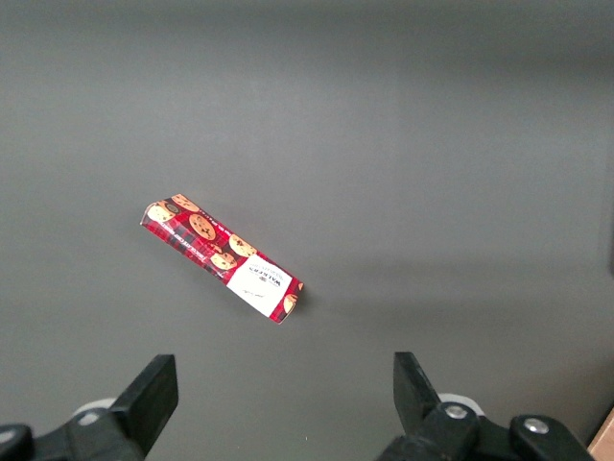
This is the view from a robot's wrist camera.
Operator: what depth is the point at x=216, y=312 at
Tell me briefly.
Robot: The range from the camera to the point at x=216, y=312 is 57.6cm.
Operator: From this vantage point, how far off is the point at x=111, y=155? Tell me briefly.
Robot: The range from the camera to the point at x=111, y=155 is 53.7cm.
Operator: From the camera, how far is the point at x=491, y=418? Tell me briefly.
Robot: The point at x=491, y=418 lies at roughly 63.3cm from the camera.
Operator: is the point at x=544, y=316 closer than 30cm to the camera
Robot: no
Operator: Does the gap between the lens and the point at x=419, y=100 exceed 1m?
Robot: no
